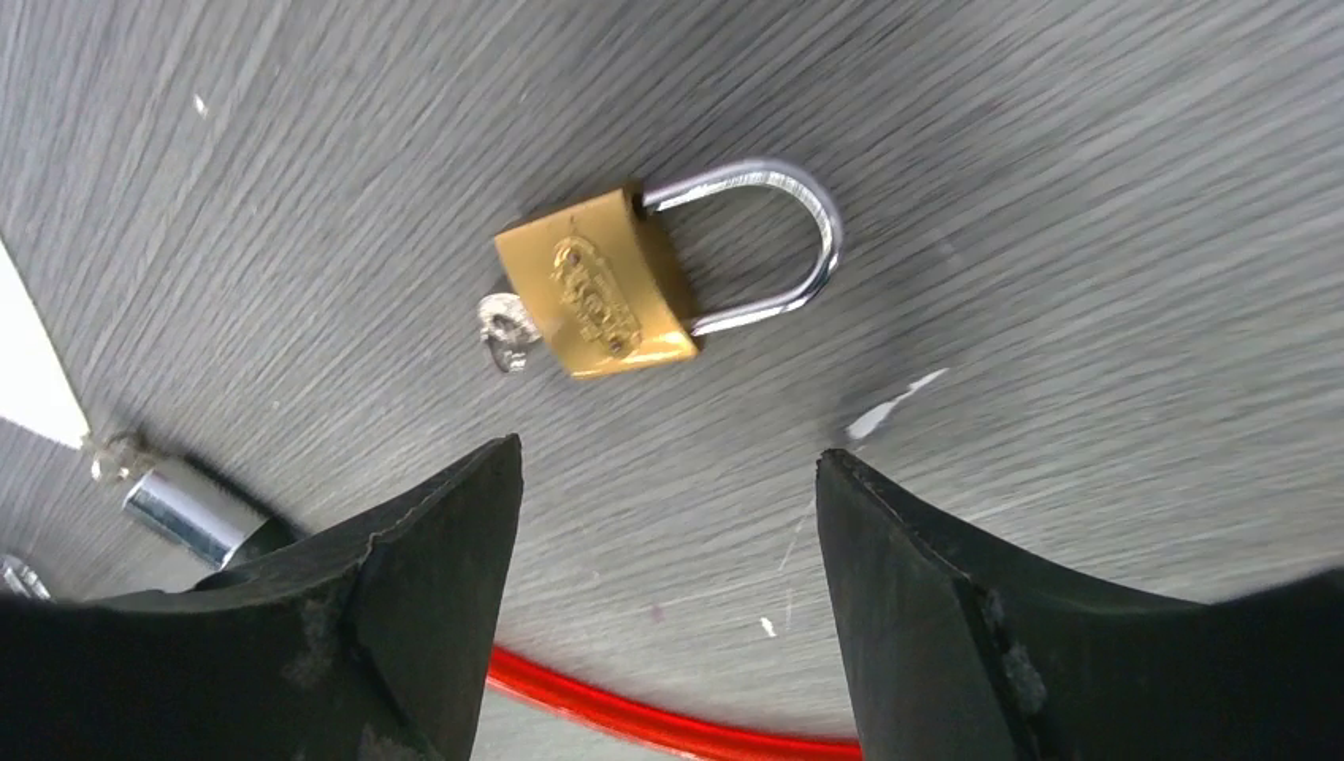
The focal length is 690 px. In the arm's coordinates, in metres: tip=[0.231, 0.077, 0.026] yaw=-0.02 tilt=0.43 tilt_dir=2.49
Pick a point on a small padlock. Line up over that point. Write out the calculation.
Small padlock: pixel (610, 302)
Going straight down, the gripper lands at: (687, 415)
Gap right in the image ≈ -0.012 m
Gap up in the image ≈ 0.035 m
Image right, in the arm's axes = (cos(yaw), sin(yaw)) = (cos(-0.02), sin(-0.02)) = (1.000, -0.020)
Image up, in the arm's axes = (-sin(yaw), cos(yaw)) = (0.020, 1.000)
Move = gap right * image right + gap up * image up = -0.012 * (1.000, -0.020) + 0.035 * (0.020, 1.000) = (-0.011, 0.035) m
Goal = tip + move = (0.231, 0.077) + (-0.011, 0.035) = (0.220, 0.112) m
Distance to move = sqrt((-0.011)^2 + 0.035^2) = 0.037 m
Lined up before the move (within 0.02 m)? 0.037 >= 0.02, so no
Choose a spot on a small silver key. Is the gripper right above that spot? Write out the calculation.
Small silver key: pixel (504, 336)
Going straight down, the gripper lands at: (687, 415)
Gap right in the image ≈ -0.046 m
Gap up in the image ≈ 0.013 m
Image right, in the arm's axes = (cos(yaw), sin(yaw)) = (cos(-0.02), sin(-0.02)) = (1.000, -0.020)
Image up, in the arm's axes = (-sin(yaw), cos(yaw)) = (0.020, 1.000)
Move = gap right * image right + gap up * image up = -0.046 * (1.000, -0.020) + 0.013 * (0.020, 1.000) = (-0.046, 0.014) m
Goal = tip + move = (0.231, 0.077) + (-0.046, 0.014) = (0.185, 0.091) m
Distance to move = sqrt((-0.046)^2 + 0.014^2) = 0.048 m
Lined up (within 0.02 m)? 0.048 >= 0.02, so no
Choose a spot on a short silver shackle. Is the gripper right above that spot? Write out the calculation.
Short silver shackle: pixel (785, 238)
Going straight down, the gripper lands at: (687, 415)
Gap right in the image ≈ 0.018 m
Gap up in the image ≈ 0.047 m
Image right, in the arm's axes = (cos(yaw), sin(yaw)) = (cos(-0.02), sin(-0.02)) = (1.000, -0.020)
Image up, in the arm's axes = (-sin(yaw), cos(yaw)) = (0.020, 1.000)
Move = gap right * image right + gap up * image up = 0.018 * (1.000, -0.020) + 0.047 * (0.020, 1.000) = (0.019, 0.047) m
Goal = tip + move = (0.231, 0.077) + (0.019, 0.047) = (0.250, 0.124) m
Distance to move = sqrt(0.019^2 + 0.047^2) = 0.051 m
Lined up (within 0.02 m)? 0.051 >= 0.02, so no
